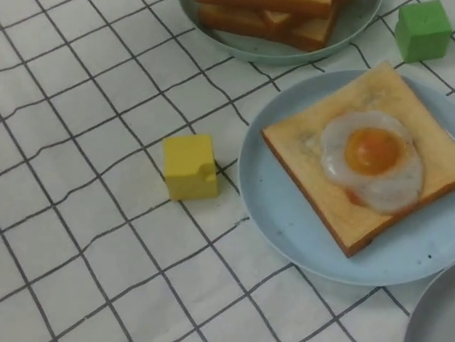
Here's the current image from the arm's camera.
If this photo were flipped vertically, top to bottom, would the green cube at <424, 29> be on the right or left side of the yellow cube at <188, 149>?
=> right
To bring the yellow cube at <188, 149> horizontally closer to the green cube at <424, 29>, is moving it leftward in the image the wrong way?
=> yes
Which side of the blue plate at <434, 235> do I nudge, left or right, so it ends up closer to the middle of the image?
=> right
